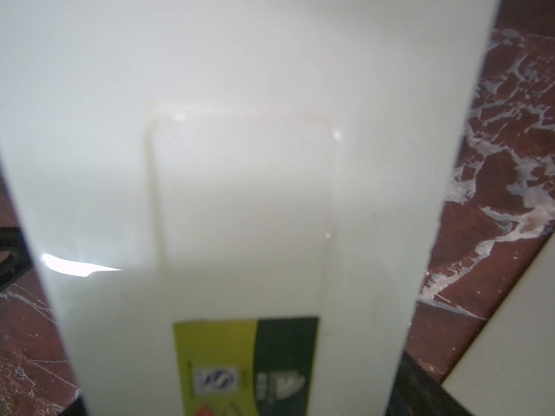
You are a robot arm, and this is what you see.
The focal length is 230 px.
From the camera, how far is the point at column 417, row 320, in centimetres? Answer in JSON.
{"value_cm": 17.5}

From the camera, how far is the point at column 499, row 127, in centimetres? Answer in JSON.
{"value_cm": 14.1}

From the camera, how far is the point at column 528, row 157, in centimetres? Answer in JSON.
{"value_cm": 14.4}

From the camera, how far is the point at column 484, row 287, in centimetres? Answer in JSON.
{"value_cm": 16.6}

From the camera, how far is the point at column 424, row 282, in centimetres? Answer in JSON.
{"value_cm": 16.7}

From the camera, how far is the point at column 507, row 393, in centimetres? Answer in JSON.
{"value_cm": 14.7}

